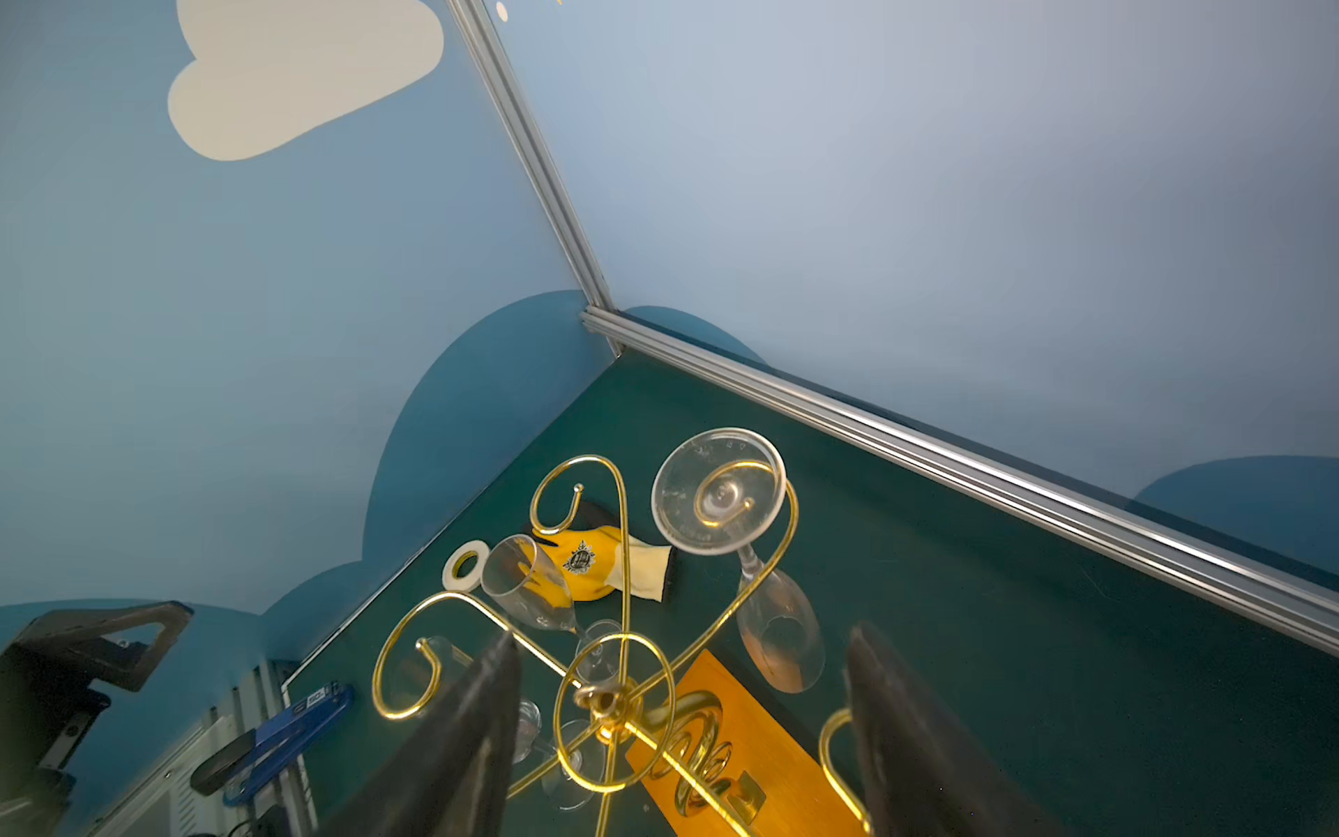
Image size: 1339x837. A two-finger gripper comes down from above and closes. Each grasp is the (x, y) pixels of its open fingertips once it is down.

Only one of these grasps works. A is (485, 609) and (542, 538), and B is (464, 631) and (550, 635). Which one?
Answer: A

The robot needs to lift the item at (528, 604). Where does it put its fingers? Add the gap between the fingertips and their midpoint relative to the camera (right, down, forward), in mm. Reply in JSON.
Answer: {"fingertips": [[493, 617], [554, 545]], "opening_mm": 76, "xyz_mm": [-136, 164, 437]}

